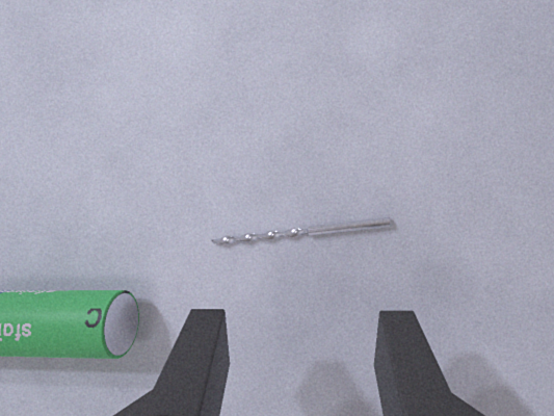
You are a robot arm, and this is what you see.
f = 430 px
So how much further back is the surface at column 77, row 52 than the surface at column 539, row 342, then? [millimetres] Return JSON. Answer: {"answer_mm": 32}
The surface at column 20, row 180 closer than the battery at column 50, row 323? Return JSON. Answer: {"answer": false}
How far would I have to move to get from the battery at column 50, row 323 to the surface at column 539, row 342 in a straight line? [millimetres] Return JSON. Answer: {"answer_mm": 146}
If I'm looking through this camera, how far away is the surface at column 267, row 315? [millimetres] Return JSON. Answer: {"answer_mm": 141}
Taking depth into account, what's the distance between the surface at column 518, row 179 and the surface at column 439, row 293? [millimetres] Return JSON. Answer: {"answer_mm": 42}
